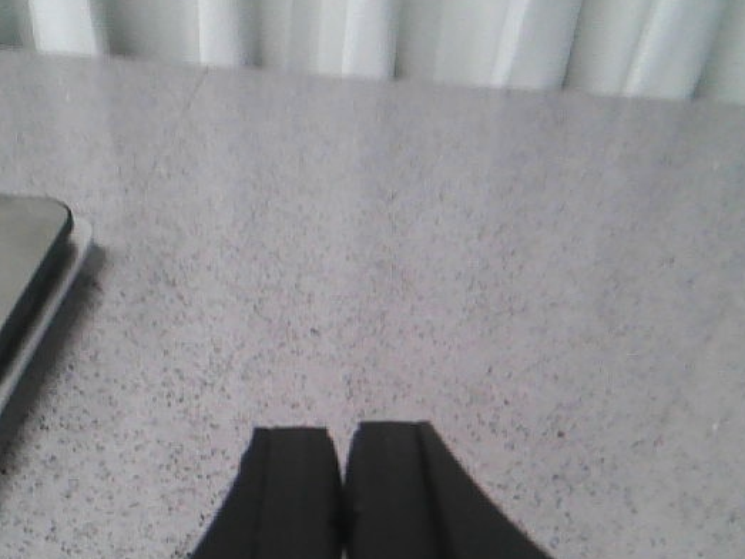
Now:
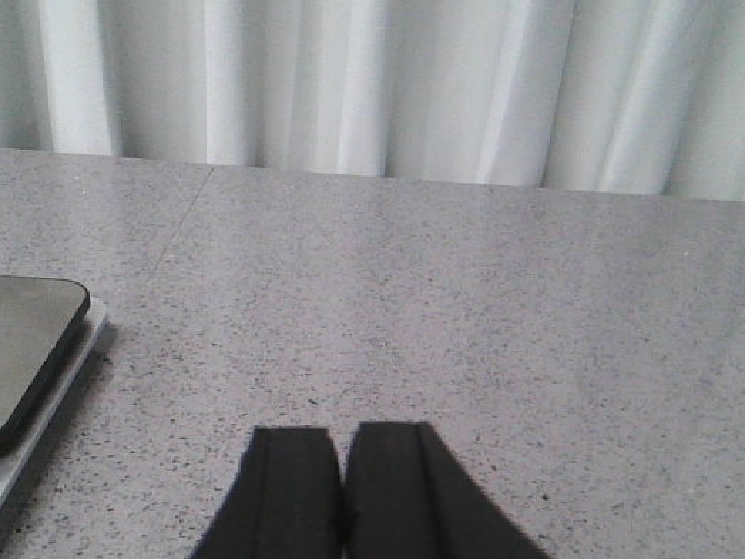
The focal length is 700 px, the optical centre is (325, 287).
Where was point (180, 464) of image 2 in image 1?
[174, 399]
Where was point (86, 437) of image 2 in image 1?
[74, 369]
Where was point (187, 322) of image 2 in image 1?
[180, 244]
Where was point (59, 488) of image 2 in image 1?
[45, 425]
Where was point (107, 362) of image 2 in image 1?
[95, 288]
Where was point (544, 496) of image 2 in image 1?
[560, 433]
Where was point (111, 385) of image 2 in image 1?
[100, 313]
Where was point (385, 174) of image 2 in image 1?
[393, 76]
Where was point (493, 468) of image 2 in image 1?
[506, 402]
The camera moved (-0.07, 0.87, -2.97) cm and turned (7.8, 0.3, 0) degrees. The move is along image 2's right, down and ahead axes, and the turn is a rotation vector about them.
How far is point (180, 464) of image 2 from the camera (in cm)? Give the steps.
Match in image 1: (174, 399)
Lens distortion: small
Without the rotation = (174, 399) rotated by (-7.8, -0.3, 0) degrees = (165, 500)
Shift in y = 500 - 464 = 36 px
Pixels from centre = 500 - 287 = 213 px
Depth = (focal length * move down - pixels from centre * move ahead) / shift = (700 * 0.87 - 213 * (-2.97)) / 36 = (609 - (-632.61)) / 36 = 1241.61 / 36 = 34.5 cm
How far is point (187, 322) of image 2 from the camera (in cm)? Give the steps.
Match in image 1: (180, 244)
Lens distortion: small
Without the rotation = (180, 244) rotated by (-7.8, -0.3, 0) degrees = (176, 339)
Shift in y = 339 - 322 = 17 px
Pixels from centre = 339 - 287 = 52 px
Depth = (focal length * move down - pixels from centre * move ahead) / shift = (700 * 0.87 - 52 * (-2.97)) / 17 = (609 - (-154.44)) / 17 = 763.44 / 17 = 44.9 cm
